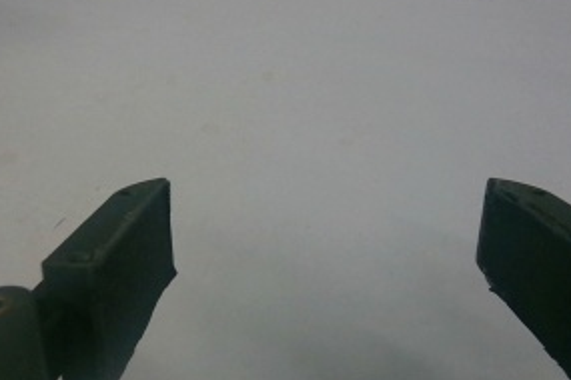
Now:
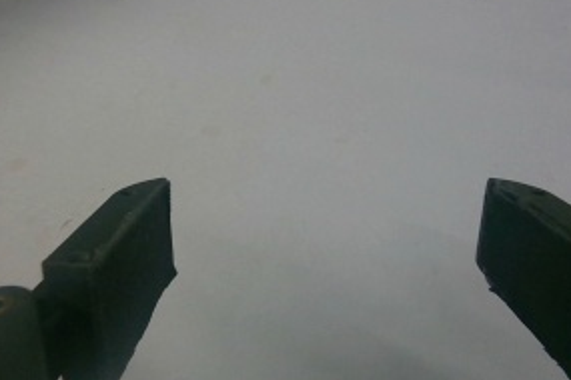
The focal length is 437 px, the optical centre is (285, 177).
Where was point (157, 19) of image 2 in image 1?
[154, 9]
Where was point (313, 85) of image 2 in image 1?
[315, 83]
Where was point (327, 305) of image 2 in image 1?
[332, 312]
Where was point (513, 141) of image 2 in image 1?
[518, 147]
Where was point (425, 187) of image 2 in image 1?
[430, 192]
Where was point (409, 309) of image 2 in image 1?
[415, 318]
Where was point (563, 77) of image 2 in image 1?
[568, 82]
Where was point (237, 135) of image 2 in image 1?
[238, 133]
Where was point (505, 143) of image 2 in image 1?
[510, 148]
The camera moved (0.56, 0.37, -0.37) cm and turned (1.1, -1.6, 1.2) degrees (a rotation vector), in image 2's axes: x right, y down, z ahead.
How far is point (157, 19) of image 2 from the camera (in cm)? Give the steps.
Match in image 1: (154, 9)
Lens distortion: small
Without the rotation = (154, 9) rotated by (-1.1, 1.6, -1.2) degrees = (165, 22)
Shift in x = 165 - 157 = 8 px, too small to triangulate
Depth ≈ 28.0 cm
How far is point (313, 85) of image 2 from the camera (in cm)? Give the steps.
Match in image 1: (315, 83)
Lens distortion: small
Without the rotation = (315, 83) rotated by (-1.1, 1.6, -1.2) degrees = (325, 91)
Shift in x = 325 - 313 = 12 px
Pixels from centre = 325 - 285 = 40 px
Depth = (focal length · move right - pixels from centre · move ahead) / shift = (437 · 0.56 - 40 · (-0.37)) / 12 = (244.72 - (-14.8)) / 12 = 259.52 / 12 = 21.6 cm
